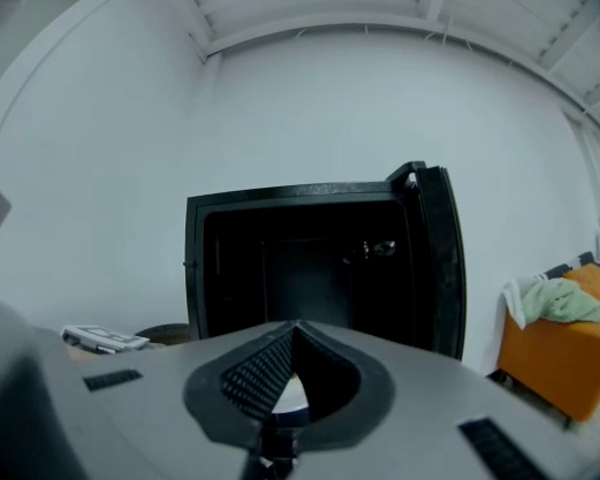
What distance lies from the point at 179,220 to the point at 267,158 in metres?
0.635

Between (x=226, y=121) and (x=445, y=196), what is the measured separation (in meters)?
1.196

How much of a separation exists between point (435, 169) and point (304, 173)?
0.688 m

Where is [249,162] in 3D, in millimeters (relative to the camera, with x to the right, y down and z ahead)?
(-271, -413, 861)

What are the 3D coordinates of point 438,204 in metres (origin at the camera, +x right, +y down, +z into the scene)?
(0.183, -0.046, 0.193)

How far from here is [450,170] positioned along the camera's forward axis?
2.366 ft

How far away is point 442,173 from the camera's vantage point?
0.186 metres

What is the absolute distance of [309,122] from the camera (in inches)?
33.09

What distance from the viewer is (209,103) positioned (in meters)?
0.952

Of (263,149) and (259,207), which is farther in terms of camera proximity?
(263,149)

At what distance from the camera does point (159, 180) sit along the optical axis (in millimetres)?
781

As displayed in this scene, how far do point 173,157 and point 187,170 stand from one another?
0.467 feet

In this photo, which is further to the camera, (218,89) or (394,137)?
(218,89)

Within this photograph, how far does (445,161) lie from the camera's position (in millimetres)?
728

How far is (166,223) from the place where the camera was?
839 mm

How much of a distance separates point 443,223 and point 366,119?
2.966ft

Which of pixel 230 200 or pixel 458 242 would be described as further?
pixel 230 200

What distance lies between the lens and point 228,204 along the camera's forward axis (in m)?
0.251

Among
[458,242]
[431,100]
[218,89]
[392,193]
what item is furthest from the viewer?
[218,89]

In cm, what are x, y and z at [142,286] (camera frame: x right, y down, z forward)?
(-74.7, 22.6, 64.6)

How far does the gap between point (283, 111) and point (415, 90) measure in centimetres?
86.9

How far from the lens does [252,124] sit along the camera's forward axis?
885mm

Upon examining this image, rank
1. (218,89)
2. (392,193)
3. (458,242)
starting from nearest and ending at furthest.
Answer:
(458,242) < (392,193) < (218,89)
